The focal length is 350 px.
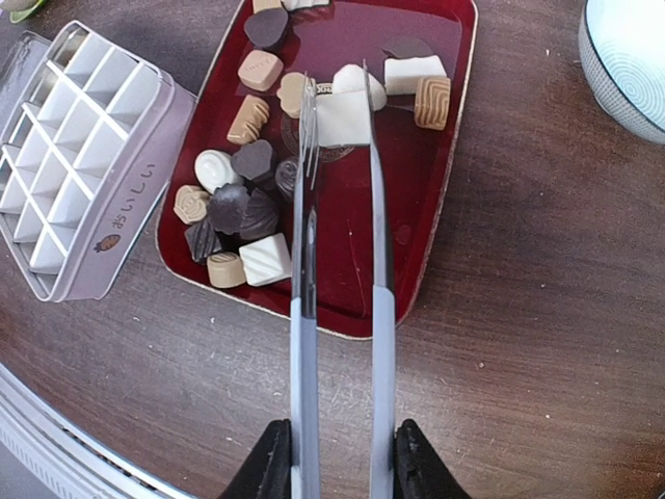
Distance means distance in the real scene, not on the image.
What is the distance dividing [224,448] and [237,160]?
0.649 feet

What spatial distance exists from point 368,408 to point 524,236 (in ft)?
0.460

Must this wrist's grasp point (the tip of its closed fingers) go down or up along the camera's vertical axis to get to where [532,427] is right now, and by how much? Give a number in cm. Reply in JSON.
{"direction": "down", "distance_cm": 6.1}

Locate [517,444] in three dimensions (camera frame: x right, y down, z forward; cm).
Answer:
(11.7, 12.7, 18.2)

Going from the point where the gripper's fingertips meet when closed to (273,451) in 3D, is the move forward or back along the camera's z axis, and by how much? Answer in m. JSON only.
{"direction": "back", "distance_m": 0.019}

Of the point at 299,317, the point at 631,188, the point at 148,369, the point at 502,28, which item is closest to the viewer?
the point at 299,317

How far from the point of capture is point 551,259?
7.34 inches

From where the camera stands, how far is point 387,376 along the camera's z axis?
0.289 feet

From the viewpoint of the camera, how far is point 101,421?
23.8cm

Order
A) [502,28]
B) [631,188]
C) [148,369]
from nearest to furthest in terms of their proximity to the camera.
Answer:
[631,188], [502,28], [148,369]

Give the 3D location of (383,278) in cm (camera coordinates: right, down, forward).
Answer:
(1.3, 0.9, 10.0)

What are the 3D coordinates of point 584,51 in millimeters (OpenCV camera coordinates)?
(141, -112, 145)

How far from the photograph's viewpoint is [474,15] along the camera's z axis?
182 mm

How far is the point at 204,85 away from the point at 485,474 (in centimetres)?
32.0

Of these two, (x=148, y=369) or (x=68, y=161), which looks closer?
(x=68, y=161)

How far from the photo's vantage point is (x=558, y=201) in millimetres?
187

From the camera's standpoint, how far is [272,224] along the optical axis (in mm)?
196

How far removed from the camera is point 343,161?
21.0 centimetres

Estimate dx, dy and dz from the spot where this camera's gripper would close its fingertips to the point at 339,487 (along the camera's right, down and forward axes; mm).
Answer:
(0, 107, 108)

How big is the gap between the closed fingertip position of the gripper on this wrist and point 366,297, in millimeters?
115

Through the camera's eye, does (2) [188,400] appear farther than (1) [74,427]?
No

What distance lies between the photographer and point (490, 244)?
0.194m

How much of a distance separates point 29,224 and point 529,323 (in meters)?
0.372

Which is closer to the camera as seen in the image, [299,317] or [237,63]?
[299,317]

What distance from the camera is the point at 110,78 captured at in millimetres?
209

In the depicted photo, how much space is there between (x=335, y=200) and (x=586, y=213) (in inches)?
6.32

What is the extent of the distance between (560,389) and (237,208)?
231 millimetres
